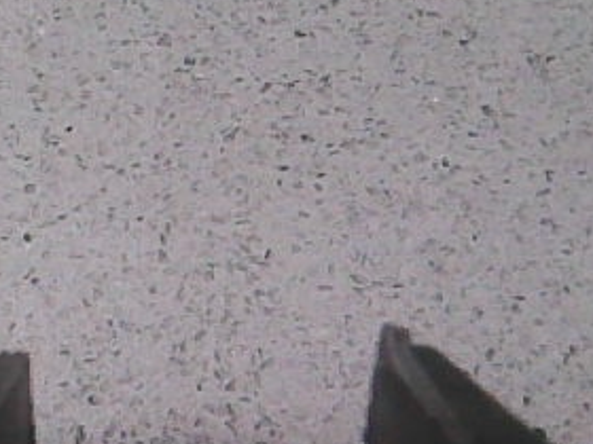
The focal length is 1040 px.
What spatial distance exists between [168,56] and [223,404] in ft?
0.313

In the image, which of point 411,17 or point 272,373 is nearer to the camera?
point 272,373

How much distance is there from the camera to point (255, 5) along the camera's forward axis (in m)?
0.281

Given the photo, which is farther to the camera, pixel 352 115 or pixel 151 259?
pixel 352 115

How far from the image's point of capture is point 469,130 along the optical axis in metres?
0.270

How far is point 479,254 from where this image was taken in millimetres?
252

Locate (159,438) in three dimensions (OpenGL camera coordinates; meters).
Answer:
(-0.029, -0.046, -0.221)

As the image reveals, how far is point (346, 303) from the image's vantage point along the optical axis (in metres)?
0.242

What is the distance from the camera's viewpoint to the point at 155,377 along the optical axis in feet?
0.746

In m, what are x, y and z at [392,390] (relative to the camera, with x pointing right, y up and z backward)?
(0.010, -0.018, -0.113)

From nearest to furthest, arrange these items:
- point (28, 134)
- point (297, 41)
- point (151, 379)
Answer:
point (151, 379) → point (28, 134) → point (297, 41)

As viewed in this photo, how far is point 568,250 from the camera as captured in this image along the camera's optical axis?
257mm

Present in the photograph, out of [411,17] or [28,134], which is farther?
[411,17]

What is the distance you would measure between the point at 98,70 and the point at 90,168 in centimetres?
3.0

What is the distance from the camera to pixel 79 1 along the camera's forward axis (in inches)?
10.83

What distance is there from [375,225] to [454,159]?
2.9cm

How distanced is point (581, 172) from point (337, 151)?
0.061m

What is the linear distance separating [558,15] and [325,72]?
69mm

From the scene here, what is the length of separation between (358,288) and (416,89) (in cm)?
6.1

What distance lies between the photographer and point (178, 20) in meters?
0.276

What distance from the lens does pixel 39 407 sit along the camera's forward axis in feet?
0.715

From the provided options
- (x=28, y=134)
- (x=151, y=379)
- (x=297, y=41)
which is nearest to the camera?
(x=151, y=379)

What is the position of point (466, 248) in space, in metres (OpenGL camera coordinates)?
(0.040, -0.006, -0.253)
